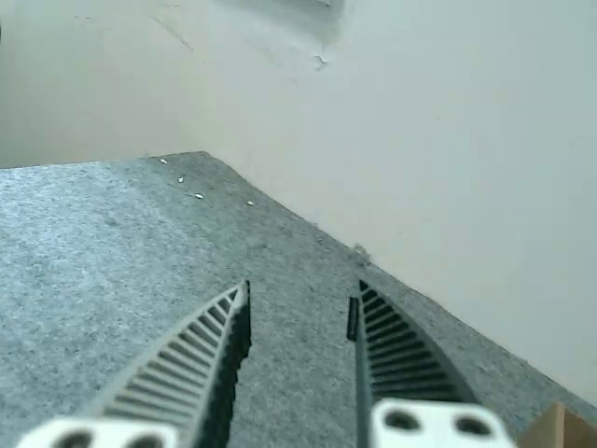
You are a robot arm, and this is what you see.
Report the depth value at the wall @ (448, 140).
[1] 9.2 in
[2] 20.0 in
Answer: 2
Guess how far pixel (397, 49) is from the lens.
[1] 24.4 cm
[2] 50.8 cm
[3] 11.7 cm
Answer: 2
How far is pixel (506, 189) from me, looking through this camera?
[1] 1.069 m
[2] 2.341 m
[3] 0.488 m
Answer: 3
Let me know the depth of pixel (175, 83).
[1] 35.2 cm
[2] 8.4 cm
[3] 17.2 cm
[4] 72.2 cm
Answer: 4
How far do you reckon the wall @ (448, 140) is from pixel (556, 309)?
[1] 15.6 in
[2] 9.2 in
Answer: 2
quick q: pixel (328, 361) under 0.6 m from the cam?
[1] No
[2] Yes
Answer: 2
